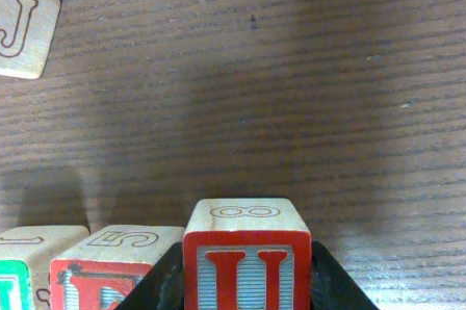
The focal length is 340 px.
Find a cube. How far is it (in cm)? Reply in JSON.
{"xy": [249, 238], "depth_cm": 7.8}
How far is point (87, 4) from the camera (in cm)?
11.2
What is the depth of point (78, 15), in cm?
11.3
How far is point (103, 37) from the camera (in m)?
0.113
